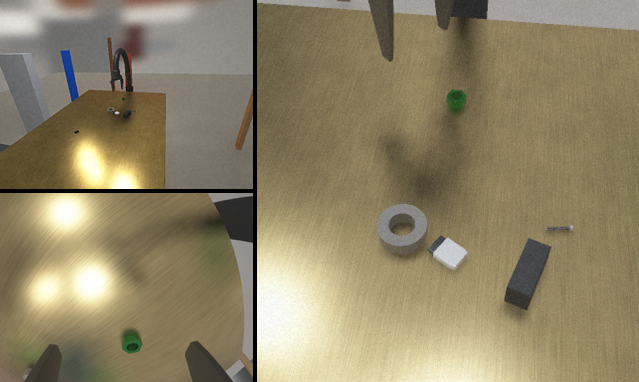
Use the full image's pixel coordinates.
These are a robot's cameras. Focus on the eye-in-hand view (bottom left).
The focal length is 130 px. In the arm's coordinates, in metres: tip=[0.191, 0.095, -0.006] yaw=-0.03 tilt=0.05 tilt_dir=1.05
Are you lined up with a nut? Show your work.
Nut: pixel (132, 346)
Where the gripper would land: (119, 301)
Offset right in the image ≈ 0.020 m
Offset up in the image ≈ -0.072 m
Image right, in the arm's axes = (cos(yaw), sin(yaw)) = (cos(-0.03), sin(-0.03)) = (1.000, -0.030)
Image up, in the arm's axes = (-sin(yaw), cos(yaw)) = (0.030, 1.000)
Move = offset right · image right + offset up · image up = 0.020 · (1.000, -0.030) + (-0.072) · (0.030, 1.000) = (0.018, -0.073) m
New position = tip + move = (0.191, 0.095) + (0.018, -0.073) = (0.209, 0.022) m
Length of the move = √(0.018² + (-0.073)²) = 0.075 m
Lined up (within 0.02 m)? 0.075 ≥ 0.02, so no
